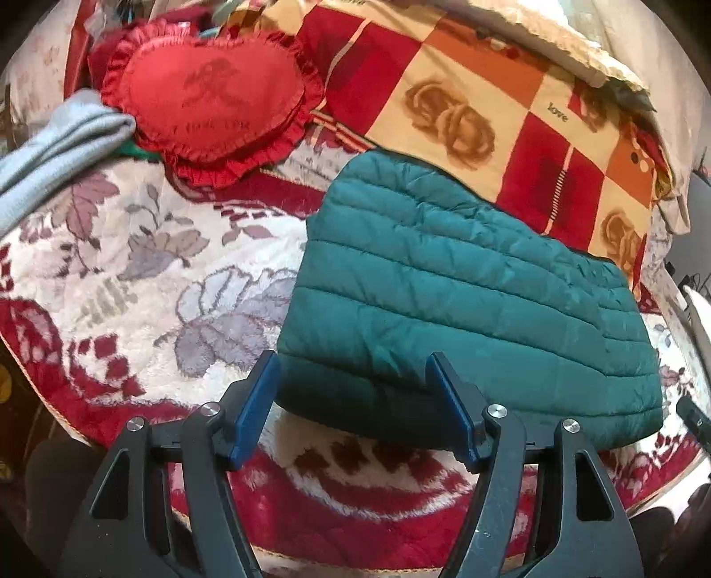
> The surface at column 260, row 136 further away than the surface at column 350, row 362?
Yes
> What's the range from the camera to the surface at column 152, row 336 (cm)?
Depth: 20.0 cm.
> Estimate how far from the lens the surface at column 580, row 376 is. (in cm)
Looks like 15.1 cm.
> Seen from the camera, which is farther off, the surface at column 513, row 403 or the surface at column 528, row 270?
My answer is the surface at column 528, row 270.
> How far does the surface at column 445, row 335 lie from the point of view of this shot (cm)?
Looks like 16.3 cm.
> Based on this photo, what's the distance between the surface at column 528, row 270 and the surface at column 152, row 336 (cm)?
About 33.4 cm apart.
